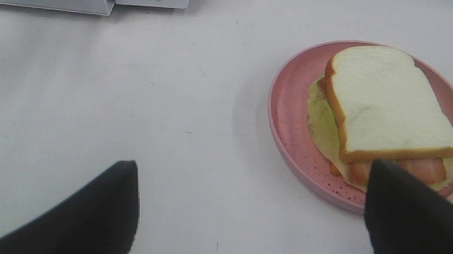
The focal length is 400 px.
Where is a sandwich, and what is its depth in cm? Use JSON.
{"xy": [373, 107], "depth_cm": 38.5}
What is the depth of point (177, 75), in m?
0.463
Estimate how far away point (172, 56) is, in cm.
48.3
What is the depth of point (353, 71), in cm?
41.3
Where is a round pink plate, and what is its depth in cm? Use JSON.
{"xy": [288, 95], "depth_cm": 44.0}
